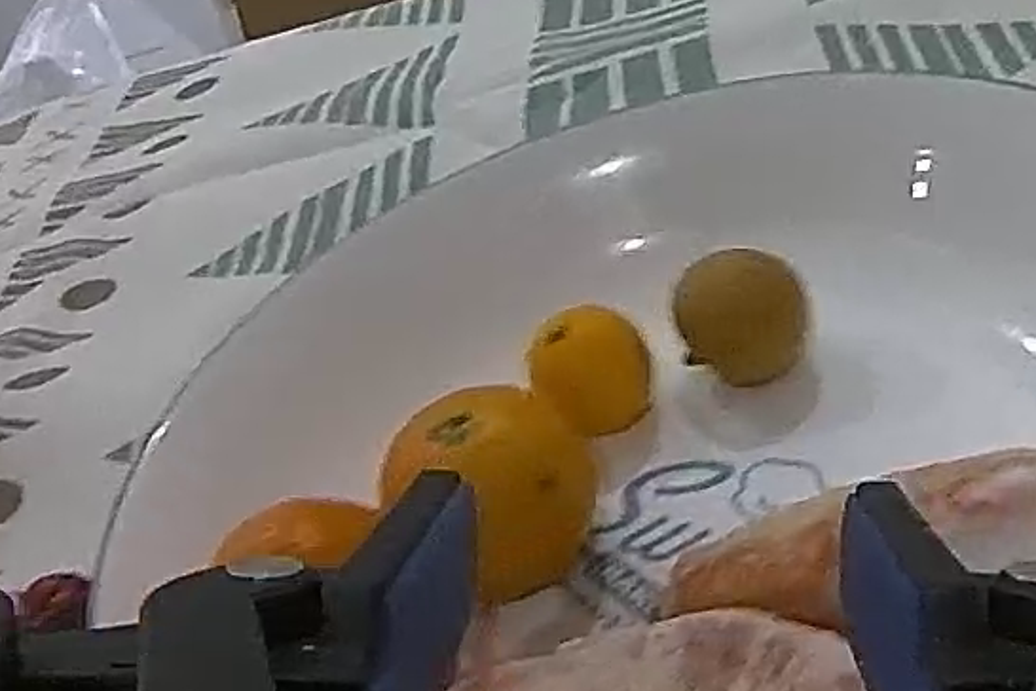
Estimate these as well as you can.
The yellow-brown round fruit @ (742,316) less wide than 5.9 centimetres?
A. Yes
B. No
A
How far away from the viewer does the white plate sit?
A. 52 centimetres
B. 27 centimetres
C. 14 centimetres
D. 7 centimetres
B
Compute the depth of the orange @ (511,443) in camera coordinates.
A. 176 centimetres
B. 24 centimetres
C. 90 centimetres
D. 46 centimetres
B
